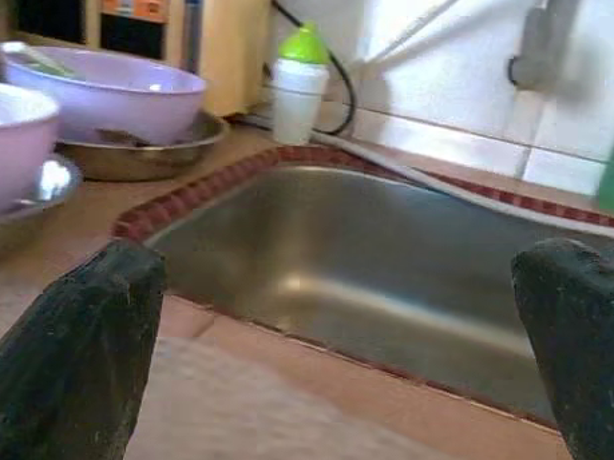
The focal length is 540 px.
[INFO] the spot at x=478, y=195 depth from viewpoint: 50.2 centimetres
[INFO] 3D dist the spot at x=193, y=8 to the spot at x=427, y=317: 36.6 centimetres
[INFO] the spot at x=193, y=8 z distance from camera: 45.7 centimetres
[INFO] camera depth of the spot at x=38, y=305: 7.0 centimetres
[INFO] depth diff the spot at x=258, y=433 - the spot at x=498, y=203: -31.9 centimetres
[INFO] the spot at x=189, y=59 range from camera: 47.4 centimetres
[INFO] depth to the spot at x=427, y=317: 54.5 centimetres
